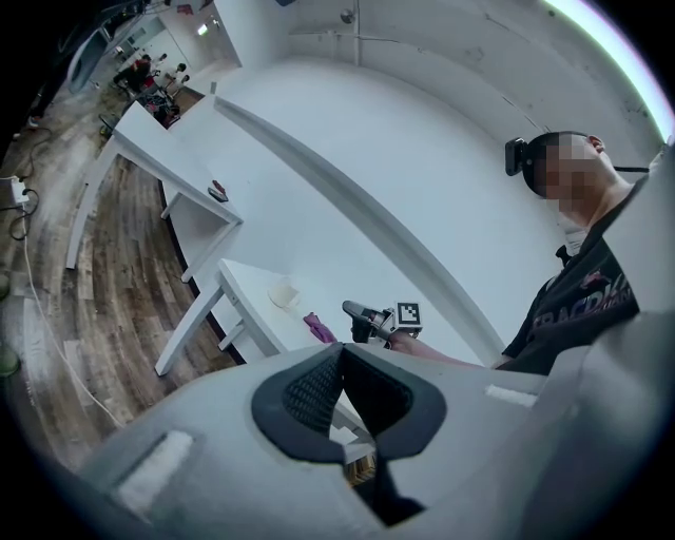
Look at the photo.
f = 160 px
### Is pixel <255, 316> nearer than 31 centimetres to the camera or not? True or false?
False

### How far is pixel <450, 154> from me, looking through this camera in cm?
The camera is 96.4 centimetres from pixel <450, 154>.

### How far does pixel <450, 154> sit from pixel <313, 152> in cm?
106.9 centimetres

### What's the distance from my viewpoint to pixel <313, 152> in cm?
The camera is 100.5 centimetres from pixel <313, 152>.

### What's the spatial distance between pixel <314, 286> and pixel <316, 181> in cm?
Close to 77.3 centimetres.

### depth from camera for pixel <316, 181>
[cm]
It's about 112.1 centimetres away.

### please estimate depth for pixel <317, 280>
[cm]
Approximately 100.0 centimetres.

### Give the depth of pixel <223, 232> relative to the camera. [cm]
Close to 104.6 centimetres.

